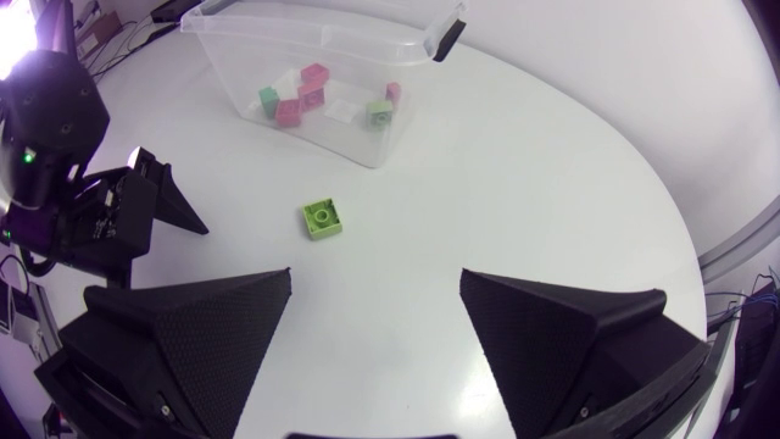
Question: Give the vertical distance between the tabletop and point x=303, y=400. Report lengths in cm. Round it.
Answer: about 0cm

